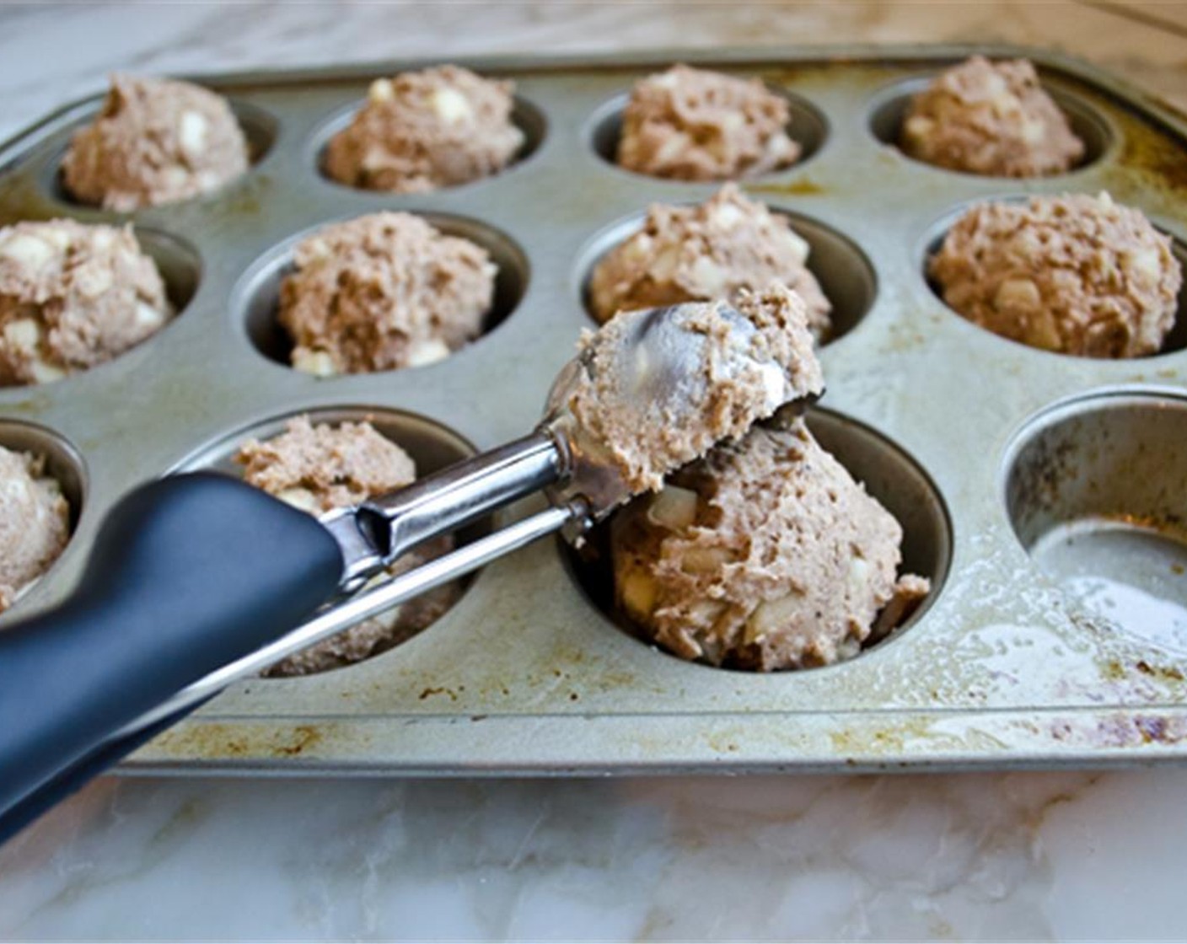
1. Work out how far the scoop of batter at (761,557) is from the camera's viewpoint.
32.0 centimeters
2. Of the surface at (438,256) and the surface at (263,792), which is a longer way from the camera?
the surface at (438,256)
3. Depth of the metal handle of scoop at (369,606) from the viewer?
27.8 centimeters
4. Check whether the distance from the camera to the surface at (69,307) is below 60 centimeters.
yes
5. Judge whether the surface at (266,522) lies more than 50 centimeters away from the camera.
no
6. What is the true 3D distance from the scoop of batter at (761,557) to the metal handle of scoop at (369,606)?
7.9 centimeters
